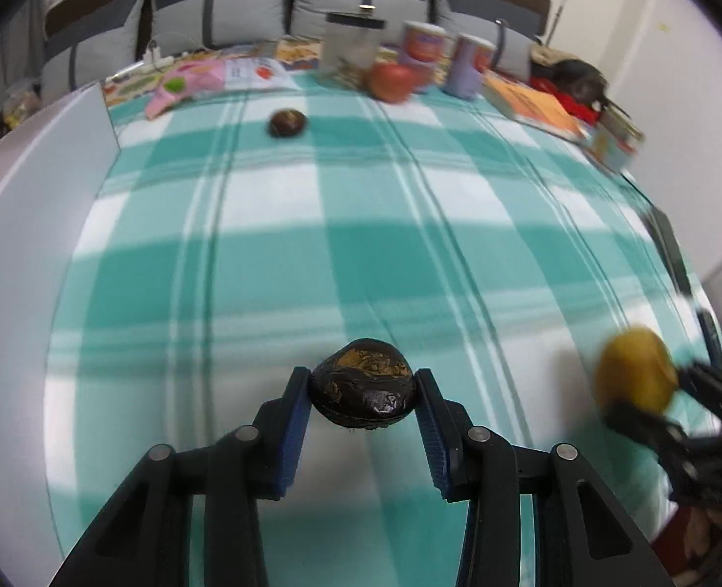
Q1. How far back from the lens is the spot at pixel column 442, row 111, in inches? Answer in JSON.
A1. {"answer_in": 14.4}

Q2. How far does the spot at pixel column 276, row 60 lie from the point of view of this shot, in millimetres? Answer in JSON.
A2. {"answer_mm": 395}

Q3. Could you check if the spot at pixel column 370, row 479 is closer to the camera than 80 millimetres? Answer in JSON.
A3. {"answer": false}

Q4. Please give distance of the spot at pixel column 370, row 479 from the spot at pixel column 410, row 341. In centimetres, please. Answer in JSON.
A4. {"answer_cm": 8.0}

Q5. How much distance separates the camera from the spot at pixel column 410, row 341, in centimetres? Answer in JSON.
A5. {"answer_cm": 17.1}

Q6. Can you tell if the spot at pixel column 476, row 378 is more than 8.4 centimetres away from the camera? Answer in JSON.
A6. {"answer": true}

